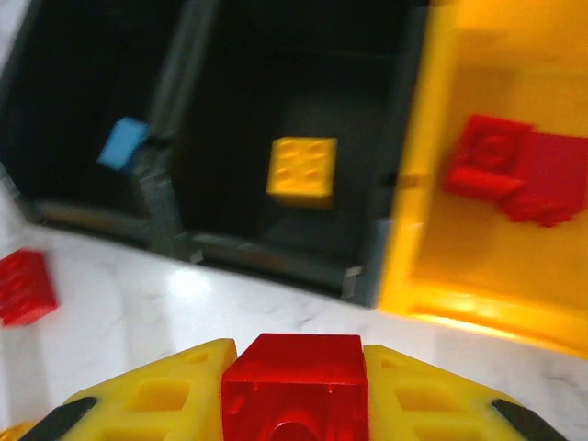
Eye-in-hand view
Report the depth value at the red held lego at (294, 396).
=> That's 71 millimeters.
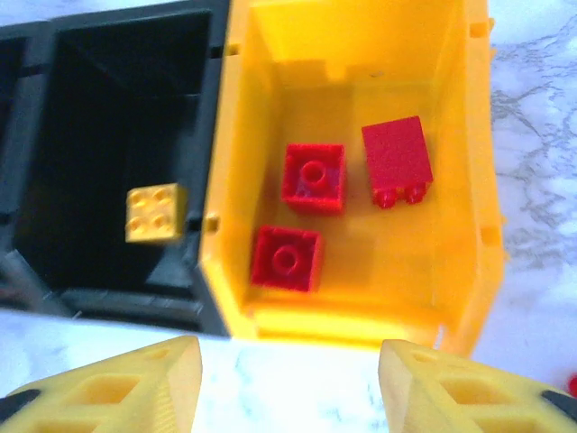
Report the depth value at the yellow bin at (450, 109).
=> That's 178 millimeters.
